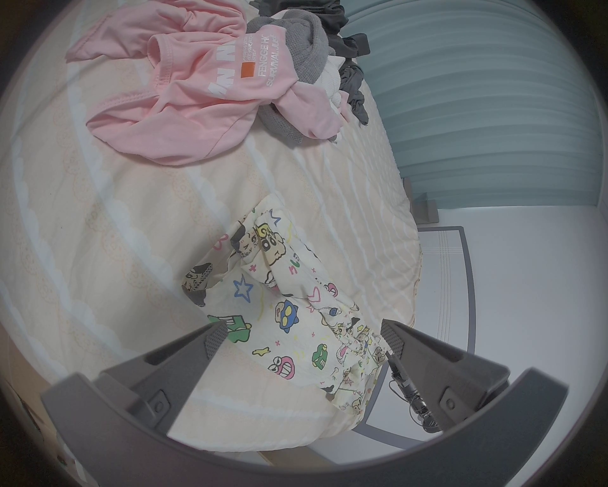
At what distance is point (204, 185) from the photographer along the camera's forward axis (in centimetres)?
13.9

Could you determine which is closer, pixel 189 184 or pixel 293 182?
pixel 189 184

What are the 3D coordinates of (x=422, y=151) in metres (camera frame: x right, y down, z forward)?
(0.954, -0.731, 1.019)

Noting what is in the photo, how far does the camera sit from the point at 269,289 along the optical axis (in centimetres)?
17.1

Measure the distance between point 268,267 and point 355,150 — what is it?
42.0cm

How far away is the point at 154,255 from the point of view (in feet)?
0.345

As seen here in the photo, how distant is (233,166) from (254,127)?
6.5 cm

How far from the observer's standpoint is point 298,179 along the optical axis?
0.762 ft

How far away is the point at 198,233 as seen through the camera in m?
0.135

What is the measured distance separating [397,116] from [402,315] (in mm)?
1314

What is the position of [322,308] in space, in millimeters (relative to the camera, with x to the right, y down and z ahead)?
(25, 82, 197)

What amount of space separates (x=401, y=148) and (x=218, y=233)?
1.498 metres

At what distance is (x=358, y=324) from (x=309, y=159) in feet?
1.281

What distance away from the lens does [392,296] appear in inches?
20.62

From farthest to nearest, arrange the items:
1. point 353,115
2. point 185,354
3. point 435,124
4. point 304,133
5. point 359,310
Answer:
point 435,124 > point 353,115 > point 359,310 > point 304,133 > point 185,354

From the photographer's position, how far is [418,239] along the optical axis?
77.5 centimetres

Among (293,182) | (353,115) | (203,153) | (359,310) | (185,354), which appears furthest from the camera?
(353,115)

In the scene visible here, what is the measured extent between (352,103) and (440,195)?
1.397m

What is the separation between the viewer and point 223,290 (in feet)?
0.403

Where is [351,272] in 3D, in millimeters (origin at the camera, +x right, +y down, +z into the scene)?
(109, 64, 354)

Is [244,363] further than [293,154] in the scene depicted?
No

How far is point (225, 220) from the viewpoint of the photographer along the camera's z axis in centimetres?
15.5

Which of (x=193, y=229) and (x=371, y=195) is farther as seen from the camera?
(x=371, y=195)
